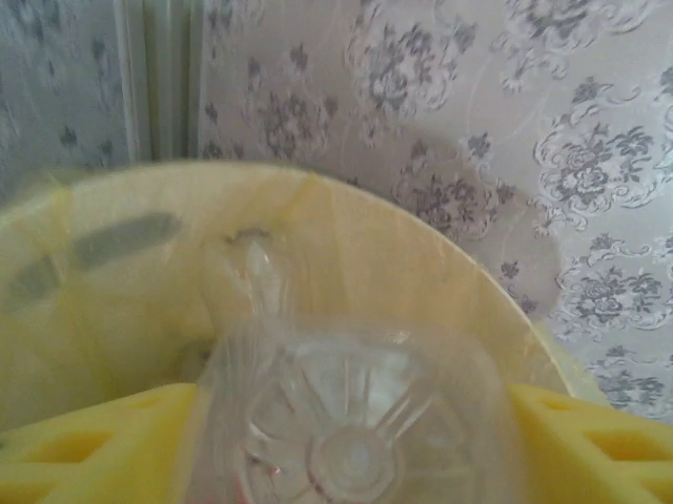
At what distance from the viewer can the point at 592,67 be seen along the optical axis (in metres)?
0.186

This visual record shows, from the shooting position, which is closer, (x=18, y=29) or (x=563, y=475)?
(x=563, y=475)

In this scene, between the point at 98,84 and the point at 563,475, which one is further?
the point at 98,84

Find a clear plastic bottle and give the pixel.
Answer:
(352, 421)

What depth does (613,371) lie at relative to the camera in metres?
0.278

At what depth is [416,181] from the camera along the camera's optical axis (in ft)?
0.842

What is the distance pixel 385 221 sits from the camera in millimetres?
235

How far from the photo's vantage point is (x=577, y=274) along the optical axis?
24.8 centimetres

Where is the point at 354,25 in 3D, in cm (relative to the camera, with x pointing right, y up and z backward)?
(0.7, 12.1, -21.8)

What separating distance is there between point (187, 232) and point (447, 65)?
0.163m

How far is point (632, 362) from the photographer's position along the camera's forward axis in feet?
0.880

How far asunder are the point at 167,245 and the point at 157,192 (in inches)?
1.29

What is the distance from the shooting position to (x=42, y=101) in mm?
218

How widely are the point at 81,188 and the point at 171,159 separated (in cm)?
13.0

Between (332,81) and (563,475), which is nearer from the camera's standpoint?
(563,475)

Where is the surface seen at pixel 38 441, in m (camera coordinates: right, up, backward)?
(-0.049, -0.030, -0.066)

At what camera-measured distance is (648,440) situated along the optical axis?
0.067 m

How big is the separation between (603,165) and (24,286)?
277 millimetres
